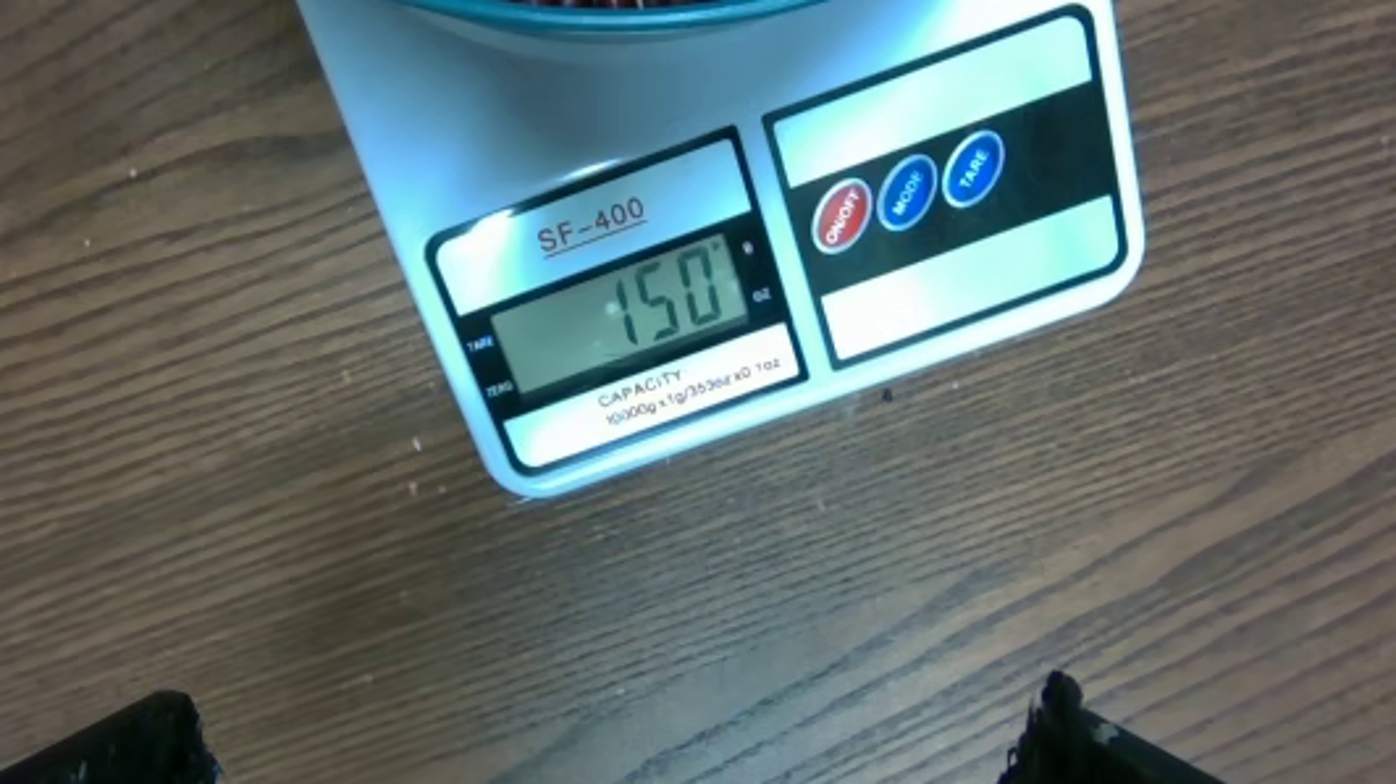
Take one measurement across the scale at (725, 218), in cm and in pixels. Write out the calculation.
Actual size ≈ 16.0 cm
Endpoints: (387, 232), (1142, 232)
Size in the image = 1142 - 387 = 755 px
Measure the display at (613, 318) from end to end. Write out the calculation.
Actual size ≈ 5.1 cm
Endpoints: (508, 356), (736, 275)
Size in the image = √((736 - 508)² + (356 - 275)²) = 242 px
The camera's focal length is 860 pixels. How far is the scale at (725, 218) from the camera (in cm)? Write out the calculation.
Depth = focal length · actual size / size in the image = 860 · 16.0 / 755 = 18.2 cm
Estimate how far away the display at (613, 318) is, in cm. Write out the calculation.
Depth = focal length · actual size / size in the image = 860 · 5.1 / 242 = 18.1 cm
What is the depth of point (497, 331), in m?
0.18
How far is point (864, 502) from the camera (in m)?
0.21
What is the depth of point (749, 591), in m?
0.21
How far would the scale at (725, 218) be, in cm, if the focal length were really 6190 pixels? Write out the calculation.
Depth = focal length · actual size / size in the image = 6190 · 16.0 / 755 = 131.2 cm
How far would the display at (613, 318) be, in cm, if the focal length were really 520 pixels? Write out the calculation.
Depth = focal length · actual size / size in the image = 520 · 5.1 / 242 = 11.0 cm
